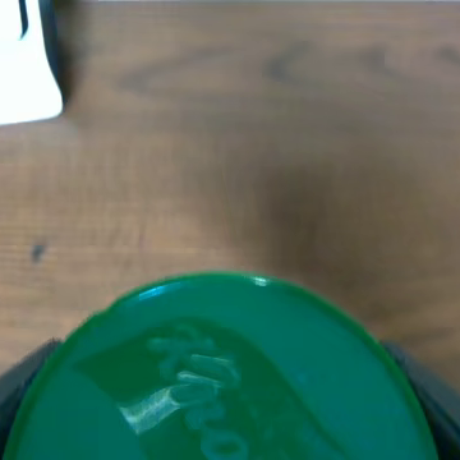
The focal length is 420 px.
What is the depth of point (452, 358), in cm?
30.9
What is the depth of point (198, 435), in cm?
6.9
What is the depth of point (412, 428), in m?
0.068
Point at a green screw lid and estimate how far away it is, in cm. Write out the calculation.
Pixel: (222, 369)
Endpoints: (45, 366), (395, 366)
Apparent size = 395 - 45 = 350 px
Actual size ≈ 6.4 cm
Distance = focal length × actual size / apparent size = 420 × 6.4 / 350 = 7.7 cm
